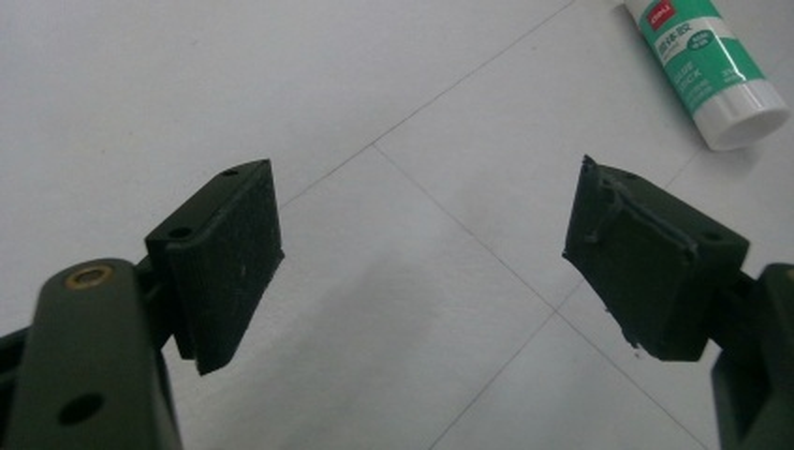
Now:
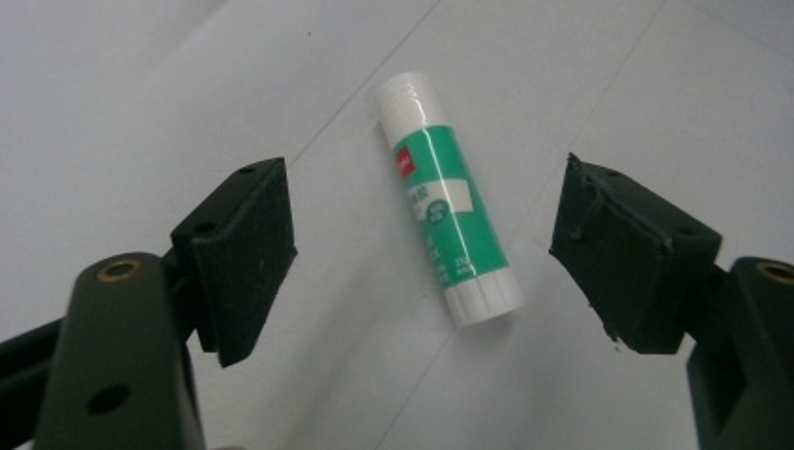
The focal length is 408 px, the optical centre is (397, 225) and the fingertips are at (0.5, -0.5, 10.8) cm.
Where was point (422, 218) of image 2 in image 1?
[680, 50]
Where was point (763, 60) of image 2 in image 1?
out of view
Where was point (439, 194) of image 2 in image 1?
[702, 26]
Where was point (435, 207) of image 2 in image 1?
[699, 36]
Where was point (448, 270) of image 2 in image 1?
[712, 82]
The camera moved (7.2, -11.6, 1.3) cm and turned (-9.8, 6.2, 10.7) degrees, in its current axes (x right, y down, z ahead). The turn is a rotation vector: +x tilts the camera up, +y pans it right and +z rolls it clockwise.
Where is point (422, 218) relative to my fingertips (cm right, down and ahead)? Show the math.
Same point in image 1: (680, 50)
Lens distortion: small
Without the rotation = (680, 50) rotated by (9.8, -6.2, -10.7) degrees = (600, -74)
Shift in y = -74 − 218 = -292 px
Pixels from centre = -74 − 225 = -299 px
Depth = (focal length × move down − pixels from centre × move ahead) / shift = (408 × (-11.6) − (-299) × 1.3) / (-292) = (-4732.8 − (-388.7)) / (-292) = -4344.1 / (-292) = 14.9 cm
Right of the camera = (x − centre x) × depth / focal length = (422 − 397) × 14.9 / 408 = 0.9 cm
Down from the camera = (y − centre y) × depth / focal length = (218 − 225) × 14.9 / 408 = -0.3 cm
From the fingertips = (right, down, depth) − fingertips = (0.9, -0.3, 14.9) − (0.5, -0.5, 10.8) = (0.4, 0.2, 4.1) cm
Would the fingertips close on that exact spot? no
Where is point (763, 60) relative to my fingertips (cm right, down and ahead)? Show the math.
Same point in image 1: out of view, so can't triangulate
Estimated depth ≈ 19.8 cm
Right of the camera = (x − centre x) × depth / focal length = (763 − 397) × 19.8 / 408 = 17.8 cm
Down from the camera = (y − centre y) × depth / focal length = (60 − 225) × 19.8 / 408 = -8.0 cm
From the fingertips = (right, down, depth) − fingertips = (17.8, -8.0, 19.8) − (0.5, -0.5, 10.8) = (17.3, -7.5, 9.0) cm
Would the fingertips close on that exact spot? no
